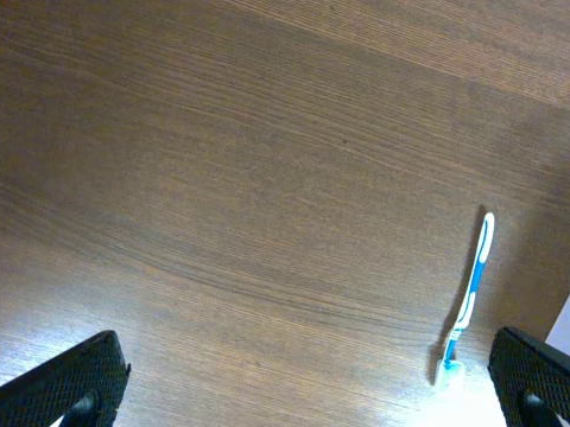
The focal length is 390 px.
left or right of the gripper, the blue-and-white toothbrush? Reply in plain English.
Right for the blue-and-white toothbrush.
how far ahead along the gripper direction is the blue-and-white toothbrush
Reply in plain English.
The blue-and-white toothbrush: 20.6 centimetres.
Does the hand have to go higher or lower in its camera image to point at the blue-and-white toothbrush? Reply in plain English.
The gripper should go down.
